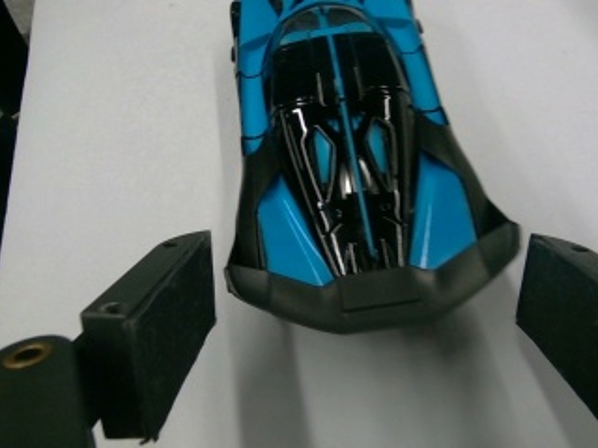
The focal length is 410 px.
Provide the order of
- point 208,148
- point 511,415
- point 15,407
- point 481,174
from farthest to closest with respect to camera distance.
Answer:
1. point 208,148
2. point 481,174
3. point 511,415
4. point 15,407

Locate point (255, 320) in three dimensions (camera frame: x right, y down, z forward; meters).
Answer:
(-0.013, 0.028, 0.119)

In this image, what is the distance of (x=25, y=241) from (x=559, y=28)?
21.3cm

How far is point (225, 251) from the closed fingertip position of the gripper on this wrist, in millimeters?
44

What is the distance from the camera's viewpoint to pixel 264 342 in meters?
0.115

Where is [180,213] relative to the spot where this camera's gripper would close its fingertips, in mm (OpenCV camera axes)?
(-56, -12, 28)

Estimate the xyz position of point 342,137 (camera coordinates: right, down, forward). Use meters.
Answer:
(0.012, -0.023, 0.106)

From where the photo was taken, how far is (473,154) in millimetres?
133

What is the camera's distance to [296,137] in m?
0.095

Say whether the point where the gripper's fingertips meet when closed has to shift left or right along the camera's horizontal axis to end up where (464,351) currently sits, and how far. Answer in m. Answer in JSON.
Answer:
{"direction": "right", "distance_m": 0.028}

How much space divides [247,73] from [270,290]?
6.8 cm

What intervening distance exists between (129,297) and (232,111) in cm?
10.5

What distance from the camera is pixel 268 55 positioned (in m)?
0.117

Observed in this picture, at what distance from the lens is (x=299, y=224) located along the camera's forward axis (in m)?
0.084

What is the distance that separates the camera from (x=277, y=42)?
0.121 meters

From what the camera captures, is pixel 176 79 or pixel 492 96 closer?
pixel 492 96

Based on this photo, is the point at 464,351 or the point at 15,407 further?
the point at 464,351

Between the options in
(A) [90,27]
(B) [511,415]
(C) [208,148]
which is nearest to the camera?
(B) [511,415]

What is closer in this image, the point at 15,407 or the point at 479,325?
the point at 15,407

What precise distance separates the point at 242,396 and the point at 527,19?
0.175m

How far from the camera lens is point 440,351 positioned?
0.108 metres

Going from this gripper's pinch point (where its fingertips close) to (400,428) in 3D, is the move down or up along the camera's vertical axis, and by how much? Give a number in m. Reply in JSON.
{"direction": "down", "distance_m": 0.043}

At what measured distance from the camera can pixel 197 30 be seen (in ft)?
0.592

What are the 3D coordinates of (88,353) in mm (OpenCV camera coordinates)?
(-32, 20, 64)

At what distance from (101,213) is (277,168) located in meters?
0.083

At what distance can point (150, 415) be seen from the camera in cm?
6.8

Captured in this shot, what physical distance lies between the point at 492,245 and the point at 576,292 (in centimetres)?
1.7
